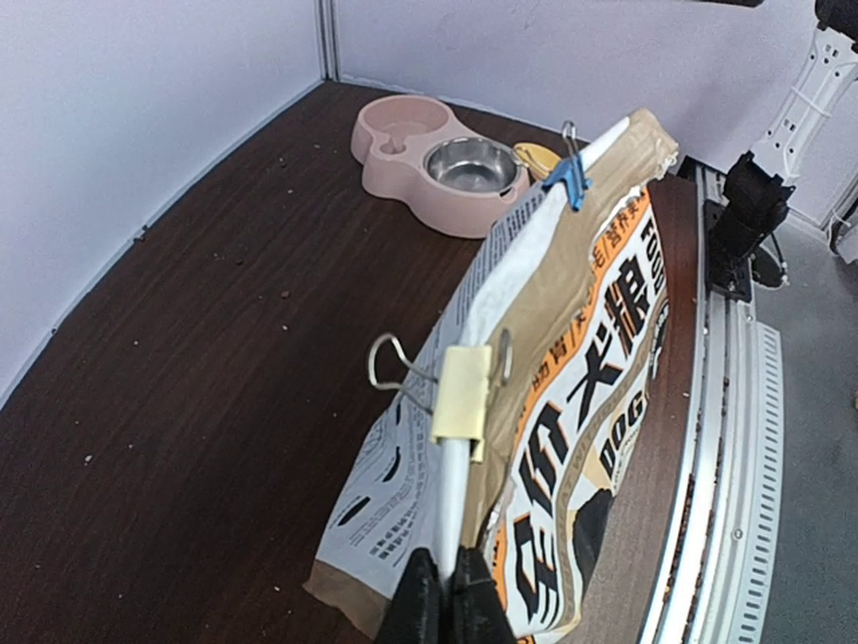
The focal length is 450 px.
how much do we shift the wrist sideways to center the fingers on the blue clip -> 5.0 cm right, roughly.
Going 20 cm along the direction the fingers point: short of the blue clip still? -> No
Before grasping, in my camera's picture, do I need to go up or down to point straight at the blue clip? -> Up from the camera's view.
